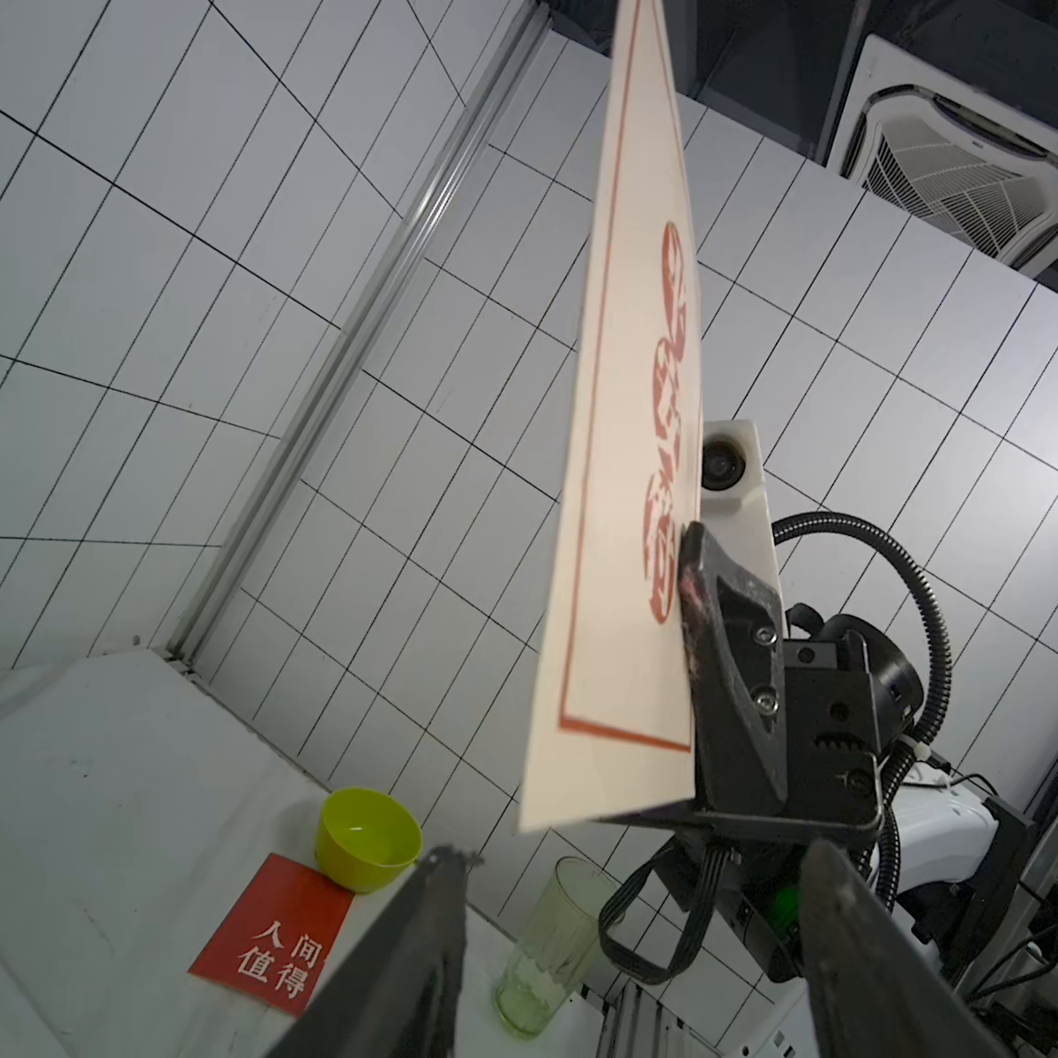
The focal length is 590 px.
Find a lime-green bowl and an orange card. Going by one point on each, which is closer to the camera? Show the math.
Lime-green bowl: pixel (369, 831), depth ~ 68.3 cm
Orange card: pixel (270, 945), depth ~ 50.9 cm
Depths: 50.9 < 68.3
Answer: orange card
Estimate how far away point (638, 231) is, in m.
0.11
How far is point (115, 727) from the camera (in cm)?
62.0
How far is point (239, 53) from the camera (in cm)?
52.7
